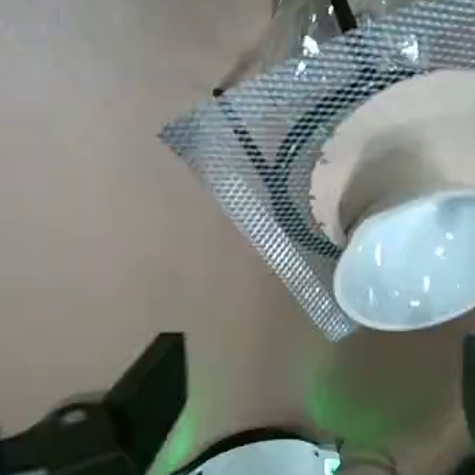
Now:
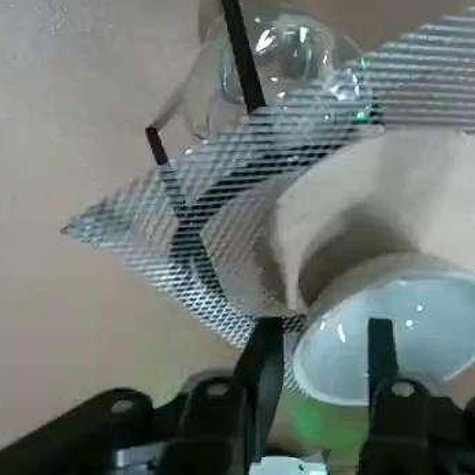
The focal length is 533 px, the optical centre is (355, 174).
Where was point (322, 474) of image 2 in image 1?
[336, 462]
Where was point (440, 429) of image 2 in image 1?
on the gripper
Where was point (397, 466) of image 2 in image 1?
on the gripper
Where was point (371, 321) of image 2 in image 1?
moved
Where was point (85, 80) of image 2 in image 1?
[166, 37]
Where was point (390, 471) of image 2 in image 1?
on the gripper
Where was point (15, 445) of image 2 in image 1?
on the gripper
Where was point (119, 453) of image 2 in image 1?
on the gripper
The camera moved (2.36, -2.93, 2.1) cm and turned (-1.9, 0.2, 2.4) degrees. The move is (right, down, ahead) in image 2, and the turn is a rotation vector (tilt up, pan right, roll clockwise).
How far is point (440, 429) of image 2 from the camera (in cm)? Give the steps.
In image 1: it moves with the camera, so can't triangulate
Depth ≈ 10.2 cm
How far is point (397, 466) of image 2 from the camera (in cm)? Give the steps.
In image 1: it moves with the camera, so can't triangulate
Depth ≈ 7.8 cm
